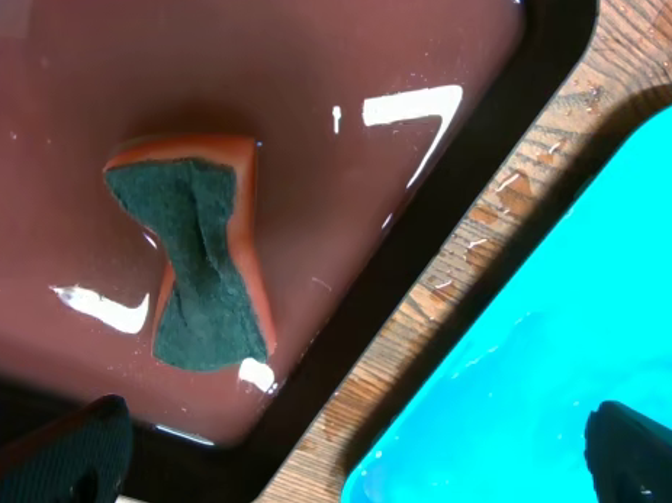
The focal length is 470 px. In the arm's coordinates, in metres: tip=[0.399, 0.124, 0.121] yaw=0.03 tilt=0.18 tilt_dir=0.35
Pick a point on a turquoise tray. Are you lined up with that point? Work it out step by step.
Turquoise tray: at (620, 312)
Where the gripper would land: (312, 224)
Gap right in the picture ~ 0.164 m
Gap up in the picture ~ -0.058 m
Picture right, in the arm's axes = (cos(yaw), sin(yaw)) = (cos(0.03), sin(0.03)) = (1.000, 0.030)
Picture up, in the arm's axes = (-sin(yaw), cos(yaw)) = (-0.030, 1.000)
Move = gap right * picture right + gap up * picture up = 0.164 * (1.000, 0.030) + (-0.058) * (-0.030, 1.000) = (0.166, -0.053) m
Goal = tip + move = (0.399, 0.124) + (0.166, -0.053) = (0.565, 0.071) m
Length of the move = sqrt(0.166**2 + (-0.053)**2) = 0.174 m
Lined up (within 0.02 m)? 0.174 >= 0.02, so no
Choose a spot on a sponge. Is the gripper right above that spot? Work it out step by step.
Sponge: at (201, 268)
Where the gripper would land: (312, 224)
Gap right in the picture ~ -0.044 m
Gap up in the picture ~ -0.006 m
Picture right, in the arm's axes = (cos(yaw), sin(yaw)) = (cos(0.03), sin(0.03)) = (1.000, 0.030)
Picture up, in the arm's axes = (-sin(yaw), cos(yaw)) = (-0.030, 1.000)
Move = gap right * picture right + gap up * picture up = -0.044 * (1.000, 0.030) + (-0.006) * (-0.030, 1.000) = (-0.044, -0.007) m
Goal = tip + move = (0.399, 0.124) + (-0.044, -0.007) = (0.355, 0.117) m
Length of the move = sqrt((-0.044)**2 + (-0.007)**2) = 0.045 m
Lined up (within 0.02 m)? 0.045 >= 0.02, so no
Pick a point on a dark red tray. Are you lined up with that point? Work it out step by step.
Dark red tray: at (26, 109)
Where the gripper would land: (312, 224)
Gap right in the picture ~ -0.103 m
Gap up in the picture ~ 0.050 m
Picture right, in the arm's axes = (cos(yaw), sin(yaw)) = (cos(0.03), sin(0.03)) = (1.000, 0.030)
Picture up, in the arm's axes = (-sin(yaw), cos(yaw)) = (-0.030, 1.000)
Move = gap right * picture right + gap up * picture up = -0.103 * (1.000, 0.030) + 0.050 * (-0.030, 1.000) = (-0.104, 0.047) m
Goal = tip + move = (0.399, 0.124) + (-0.104, 0.047) = (0.295, 0.171) m
Length of the move = sqrt((-0.104)**2 + 0.047**2) = 0.114 m
Lined up (within 0.02 m)? 0.114 >= 0.02, so no
